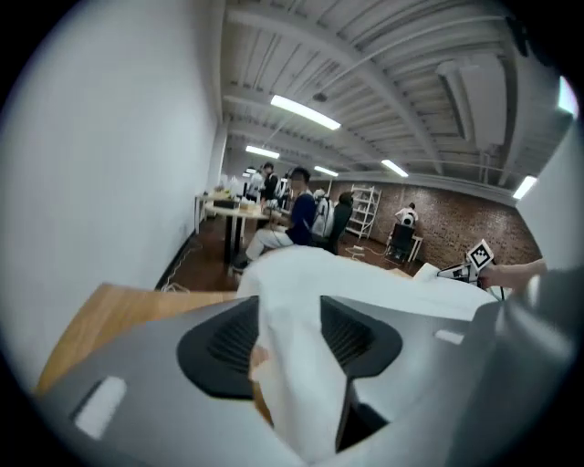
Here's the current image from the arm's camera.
I need to know if the surface at (405, 233) is closer than 4 ft to the camera. Answer: Nope
I need to know if the surface at (300, 128) is closer than 21 ft to the camera. Answer: Yep
I need to know if the surface at (176, 153) is closer than 2 ft to the camera. Answer: Nope
I need to know if the surface at (265, 126) is closer than 8 ft to the camera. Answer: Nope
I need to know if the surface at (304, 228) is closer than 8 ft to the camera. Answer: Yep
I need to know if the surface at (196, 225) is closer than 10 ft to the camera. Answer: Yep
